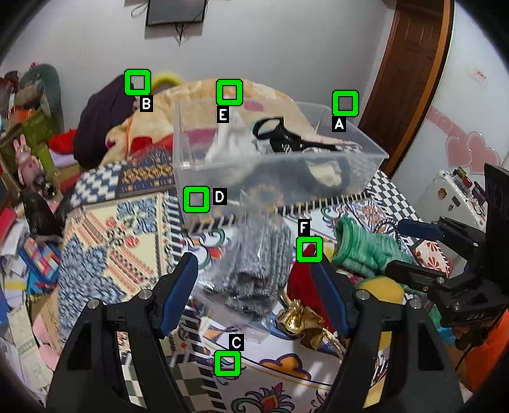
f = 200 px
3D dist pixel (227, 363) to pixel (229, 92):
809 mm.
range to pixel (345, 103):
1852 mm.
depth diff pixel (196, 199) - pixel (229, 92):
-519 mm.
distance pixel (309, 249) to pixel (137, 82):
1569 mm.
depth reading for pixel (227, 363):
109 mm.
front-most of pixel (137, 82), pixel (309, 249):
Pixel (309, 249).
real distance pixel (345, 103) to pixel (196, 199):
2330 mm.
